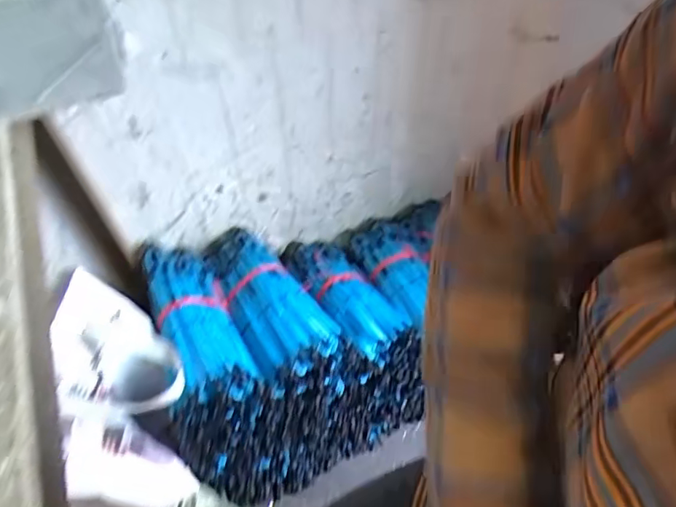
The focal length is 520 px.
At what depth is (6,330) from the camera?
0.315m

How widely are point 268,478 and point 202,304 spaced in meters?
0.343

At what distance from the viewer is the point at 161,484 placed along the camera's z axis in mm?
707

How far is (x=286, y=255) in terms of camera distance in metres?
1.046

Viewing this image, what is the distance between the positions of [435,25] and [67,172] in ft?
1.824

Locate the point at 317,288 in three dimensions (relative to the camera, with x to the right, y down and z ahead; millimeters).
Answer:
(-33, 59, 892)

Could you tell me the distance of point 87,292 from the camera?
65.9 cm

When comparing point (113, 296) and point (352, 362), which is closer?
point (113, 296)

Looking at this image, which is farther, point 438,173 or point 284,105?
point 438,173

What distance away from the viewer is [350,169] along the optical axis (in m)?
0.920

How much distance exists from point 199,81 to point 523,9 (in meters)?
0.512

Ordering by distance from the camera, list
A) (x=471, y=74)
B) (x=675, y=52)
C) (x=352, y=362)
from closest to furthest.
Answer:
(x=675, y=52)
(x=352, y=362)
(x=471, y=74)

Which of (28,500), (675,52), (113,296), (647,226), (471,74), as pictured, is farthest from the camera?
(471,74)

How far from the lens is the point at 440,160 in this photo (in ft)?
3.206

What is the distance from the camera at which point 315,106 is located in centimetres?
79.4

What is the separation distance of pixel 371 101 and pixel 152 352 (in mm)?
491

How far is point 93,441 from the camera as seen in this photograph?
25.99 inches

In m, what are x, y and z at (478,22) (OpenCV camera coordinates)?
(0.219, -0.360, 0.798)

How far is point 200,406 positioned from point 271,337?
0.126 m

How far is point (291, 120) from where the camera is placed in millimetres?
802

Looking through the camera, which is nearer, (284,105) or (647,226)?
(647,226)

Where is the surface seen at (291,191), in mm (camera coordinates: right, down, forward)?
(-79, -107, 908)

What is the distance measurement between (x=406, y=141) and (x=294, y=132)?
0.213 metres
